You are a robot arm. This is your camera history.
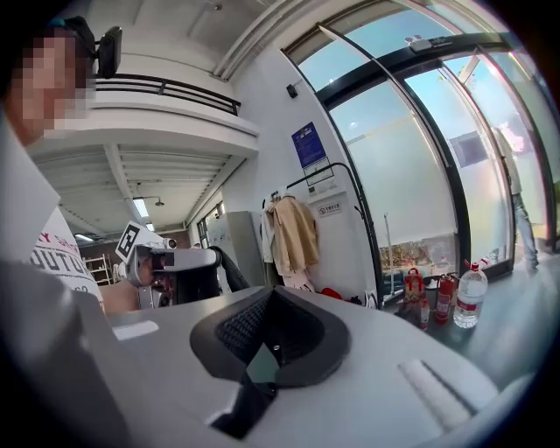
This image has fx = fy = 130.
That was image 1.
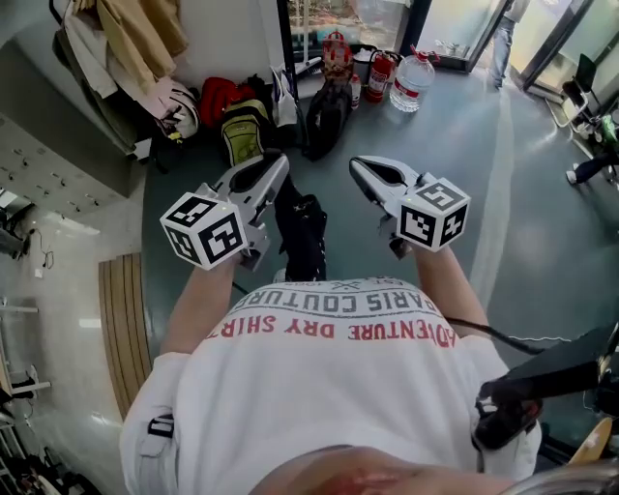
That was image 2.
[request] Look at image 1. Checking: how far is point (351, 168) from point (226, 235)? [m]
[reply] 1.85
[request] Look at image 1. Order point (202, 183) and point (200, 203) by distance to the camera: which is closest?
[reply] point (202, 183)
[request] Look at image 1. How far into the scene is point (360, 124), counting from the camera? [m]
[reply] 1.20
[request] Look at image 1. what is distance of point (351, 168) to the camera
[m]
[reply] 1.28
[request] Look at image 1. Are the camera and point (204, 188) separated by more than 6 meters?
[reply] No
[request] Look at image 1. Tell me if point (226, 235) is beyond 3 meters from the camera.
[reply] No
